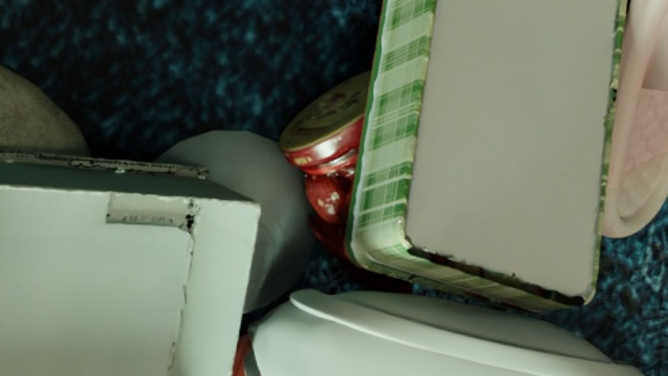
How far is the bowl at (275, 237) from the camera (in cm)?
65.7
